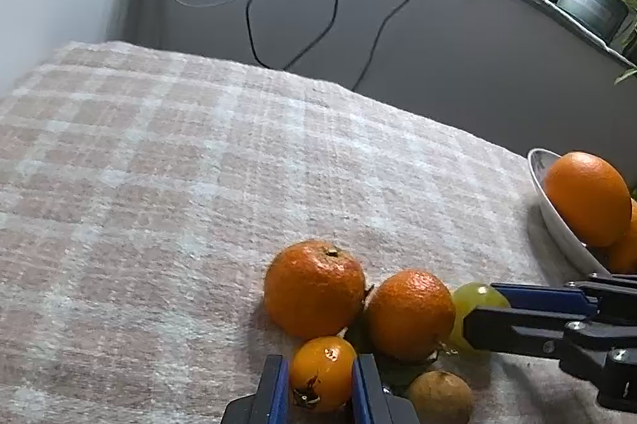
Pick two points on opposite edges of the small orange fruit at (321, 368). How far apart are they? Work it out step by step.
Real size ≈ 2.6 cm
Endpoints: (316, 412), (326, 336)
Apparent size = sqrt((326 - 316)^2 + (412 - 336)^2) = 77 px
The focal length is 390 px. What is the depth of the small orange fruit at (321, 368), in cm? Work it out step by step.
Distance = focal length * real size / apparent size = 390 * 2.6 / 77 = 13.2 cm
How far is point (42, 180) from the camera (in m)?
0.154
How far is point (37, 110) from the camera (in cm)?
18.3
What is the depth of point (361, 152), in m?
0.257
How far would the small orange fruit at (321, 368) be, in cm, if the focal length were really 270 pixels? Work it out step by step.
Distance = focal length * real size / apparent size = 270 * 2.6 / 77 = 9.1 cm
